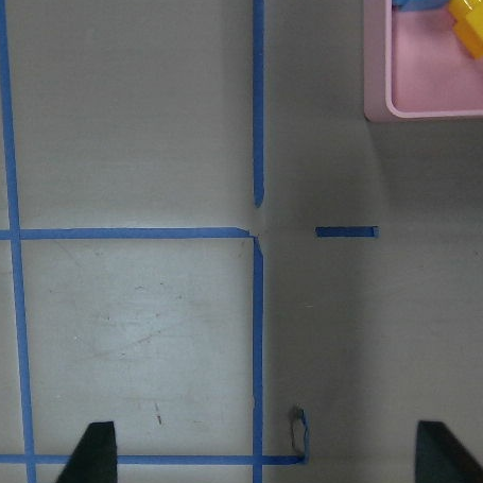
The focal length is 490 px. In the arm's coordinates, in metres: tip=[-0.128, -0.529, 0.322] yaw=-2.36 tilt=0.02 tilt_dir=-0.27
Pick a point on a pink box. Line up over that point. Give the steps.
Pink box: pixel (423, 75)
Going straight down, the gripper lands at: (249, 279)
Error right in the image: about 0.164 m
Error up in the image: about 0.189 m
Image right, in the arm's axes = (cos(yaw), sin(yaw)) = (cos(-2.36), sin(-2.36)) = (-0.710, -0.704)
Image up, in the arm's axes = (-sin(yaw), cos(yaw)) = (0.704, -0.710)
Move = error right * image right + error up * image up = 0.164 * (-0.710, -0.704) + 0.189 * (0.704, -0.710) = (0.017, -0.250) m
New position = tip + move = (-0.128, -0.529) + (0.017, -0.250) = (-0.111, -0.779) m
Length of the move = sqrt(0.017^2 + (-0.250)^2) = 0.251 m
Already lined up (within 0.02 m)? 0.251 >= 0.02, so no
